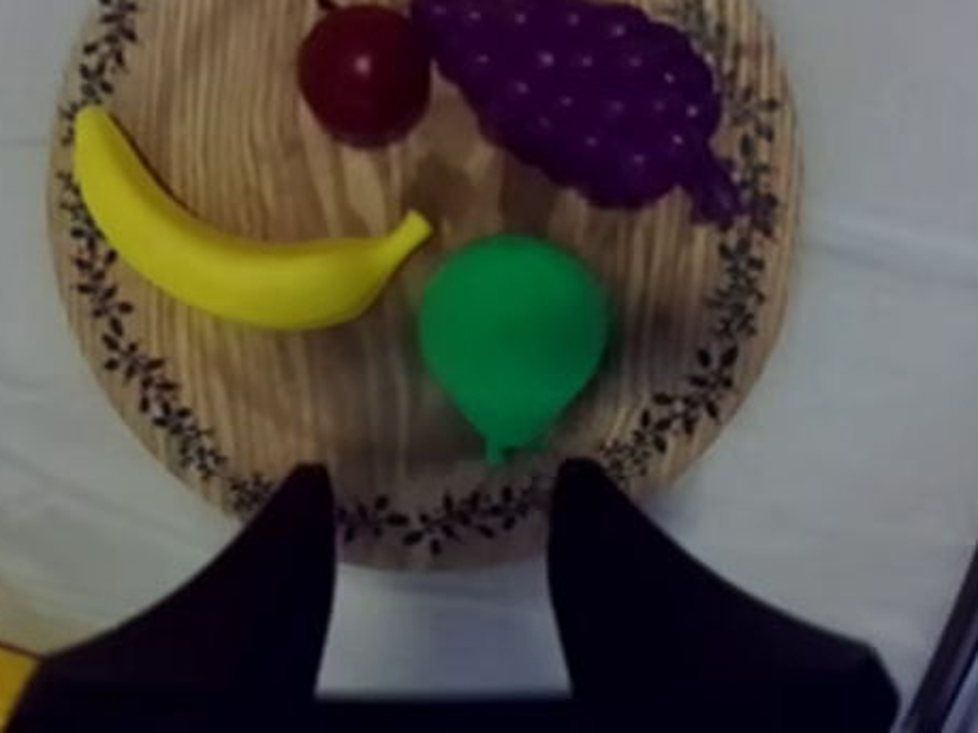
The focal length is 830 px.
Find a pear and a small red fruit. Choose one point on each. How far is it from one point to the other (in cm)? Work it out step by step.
Pear: at (513, 338), depth ≈ 29.5 cm
Small red fruit: at (361, 67), depth ≈ 29.5 cm
Offset in the image plane ≈ 11.5 cm
Depth offset = 29.5 - 29.5 = 0.0 cm
Distance = √(offset in the image plane² + depth offset²) = √(11.5² + 0.0²) = 11.5 cm
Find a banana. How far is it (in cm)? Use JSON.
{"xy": [227, 259], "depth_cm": 32.2}
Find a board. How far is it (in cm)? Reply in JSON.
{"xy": [206, 146], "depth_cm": 35.1}
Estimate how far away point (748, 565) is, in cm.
35.0
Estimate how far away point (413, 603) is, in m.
0.379
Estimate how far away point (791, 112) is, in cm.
29.8
